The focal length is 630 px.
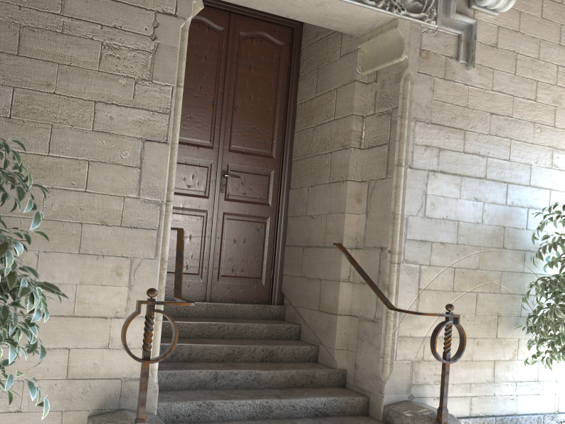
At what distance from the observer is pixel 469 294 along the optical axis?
3732 millimetres

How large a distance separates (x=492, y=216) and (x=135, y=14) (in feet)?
7.70

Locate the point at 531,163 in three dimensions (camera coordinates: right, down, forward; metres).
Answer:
(1.56, -0.30, 3.98)

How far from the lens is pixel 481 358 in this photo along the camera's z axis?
12.3ft

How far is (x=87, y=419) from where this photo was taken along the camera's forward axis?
2.74 m

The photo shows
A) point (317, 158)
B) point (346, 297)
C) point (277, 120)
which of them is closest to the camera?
point (346, 297)

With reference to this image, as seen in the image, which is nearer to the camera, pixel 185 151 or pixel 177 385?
pixel 177 385

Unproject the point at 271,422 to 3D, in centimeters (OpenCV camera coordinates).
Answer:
(-6, 107, 318)

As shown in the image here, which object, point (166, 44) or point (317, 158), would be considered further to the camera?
point (317, 158)

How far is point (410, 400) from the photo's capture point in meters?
3.52

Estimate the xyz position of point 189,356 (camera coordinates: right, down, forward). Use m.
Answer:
(-0.53, 0.83, 3.61)

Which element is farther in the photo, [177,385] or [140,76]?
[177,385]

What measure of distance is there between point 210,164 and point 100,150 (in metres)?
1.53

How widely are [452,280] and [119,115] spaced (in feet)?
6.86

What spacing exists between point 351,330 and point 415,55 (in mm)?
1640

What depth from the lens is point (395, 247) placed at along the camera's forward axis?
3.51 m

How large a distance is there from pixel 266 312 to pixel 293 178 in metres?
0.96

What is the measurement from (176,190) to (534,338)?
238 centimetres

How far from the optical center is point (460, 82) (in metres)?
3.74

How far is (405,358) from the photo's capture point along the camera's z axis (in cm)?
352

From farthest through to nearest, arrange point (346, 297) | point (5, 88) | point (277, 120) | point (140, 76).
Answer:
point (277, 120), point (346, 297), point (140, 76), point (5, 88)

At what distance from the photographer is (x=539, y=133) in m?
4.02

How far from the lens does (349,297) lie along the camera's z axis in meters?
3.82
